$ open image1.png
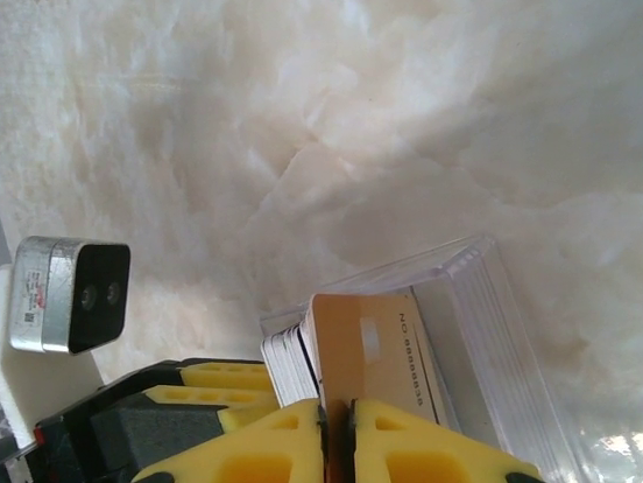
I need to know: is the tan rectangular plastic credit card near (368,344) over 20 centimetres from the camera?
nope
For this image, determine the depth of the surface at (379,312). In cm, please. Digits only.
12.5
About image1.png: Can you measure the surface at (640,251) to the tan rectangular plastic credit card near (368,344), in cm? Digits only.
8.0
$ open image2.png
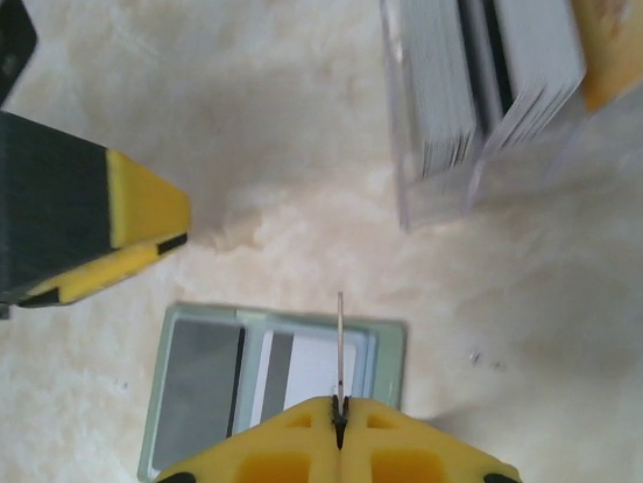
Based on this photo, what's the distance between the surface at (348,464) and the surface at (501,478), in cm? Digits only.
2.1
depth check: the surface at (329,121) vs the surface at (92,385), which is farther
surface at (92,385)
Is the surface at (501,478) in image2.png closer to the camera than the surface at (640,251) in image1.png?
yep
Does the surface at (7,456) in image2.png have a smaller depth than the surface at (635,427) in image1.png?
nope
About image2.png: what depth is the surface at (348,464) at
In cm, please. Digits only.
6.5
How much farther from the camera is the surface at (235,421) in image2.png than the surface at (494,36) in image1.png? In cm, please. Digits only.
10.5
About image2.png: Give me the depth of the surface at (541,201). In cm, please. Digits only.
19.4
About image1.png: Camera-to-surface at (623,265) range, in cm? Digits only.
12.5
